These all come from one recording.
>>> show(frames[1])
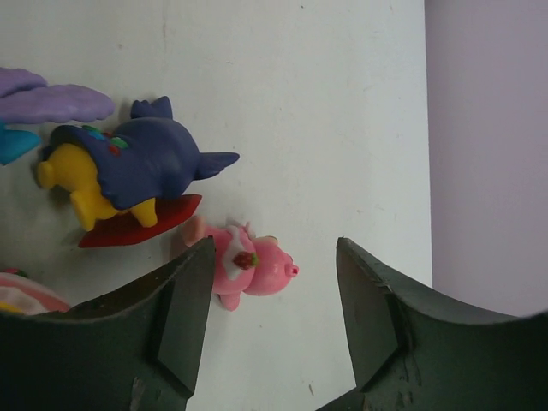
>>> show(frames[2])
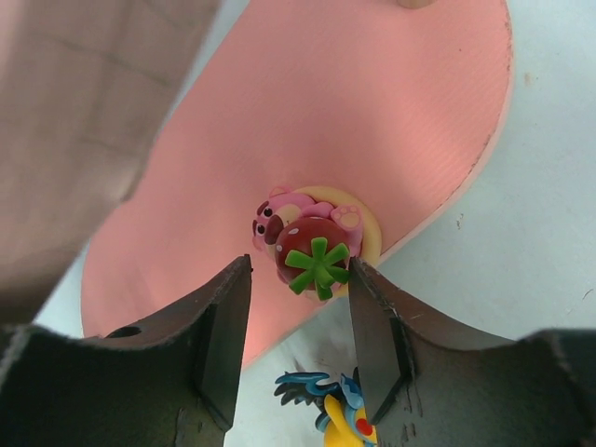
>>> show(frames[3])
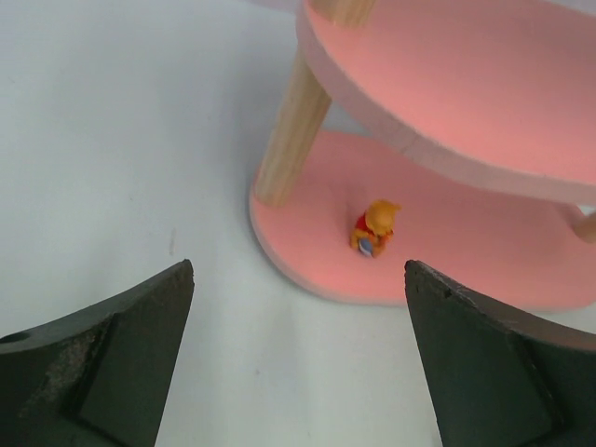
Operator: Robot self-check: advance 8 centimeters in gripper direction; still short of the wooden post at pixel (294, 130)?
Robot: Yes.
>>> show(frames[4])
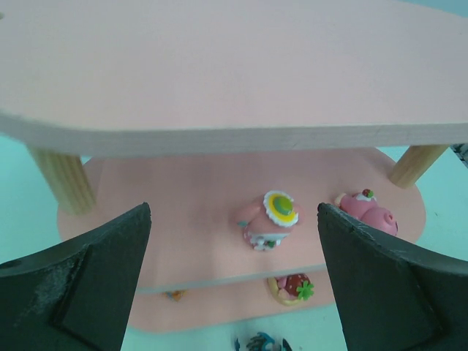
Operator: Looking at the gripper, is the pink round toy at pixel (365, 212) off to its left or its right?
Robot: Right.
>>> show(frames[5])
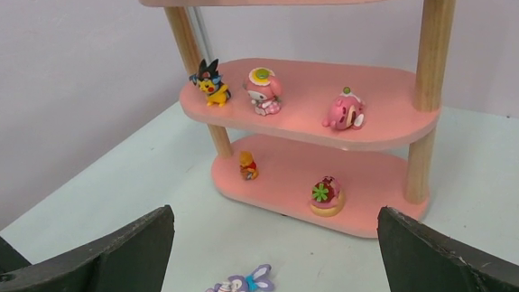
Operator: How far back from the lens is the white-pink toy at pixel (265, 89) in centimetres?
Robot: 44.1 centimeters.
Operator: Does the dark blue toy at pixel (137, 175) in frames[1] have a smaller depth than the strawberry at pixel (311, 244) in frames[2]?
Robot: Yes.
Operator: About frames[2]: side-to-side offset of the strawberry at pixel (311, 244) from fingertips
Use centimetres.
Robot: Right: 0.5 centimeters.
